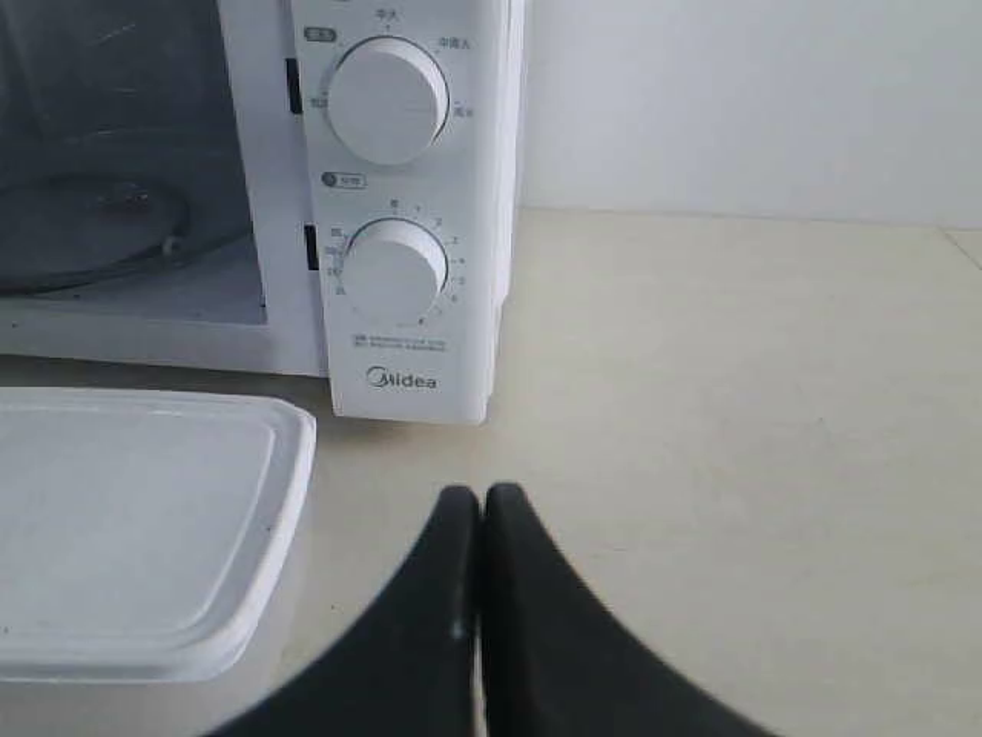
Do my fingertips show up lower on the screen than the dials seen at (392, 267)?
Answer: yes
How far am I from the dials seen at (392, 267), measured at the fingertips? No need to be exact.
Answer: 22 centimetres
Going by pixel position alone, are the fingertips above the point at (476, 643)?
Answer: yes
